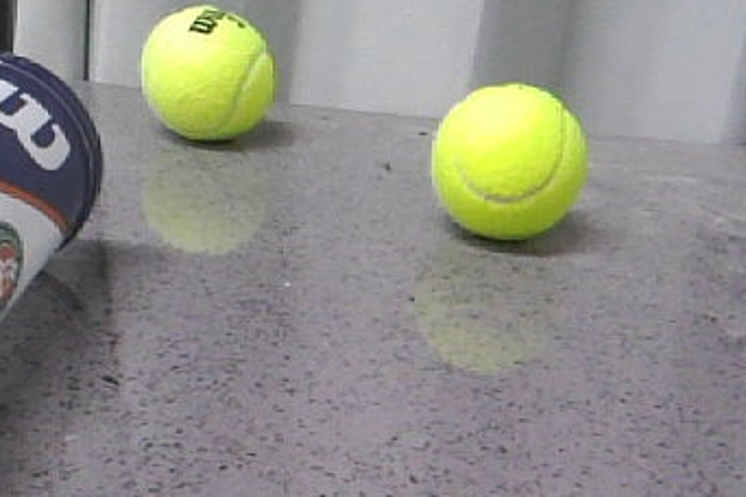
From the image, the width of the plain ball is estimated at 64 millimetres.
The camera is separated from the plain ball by 435 millimetres.
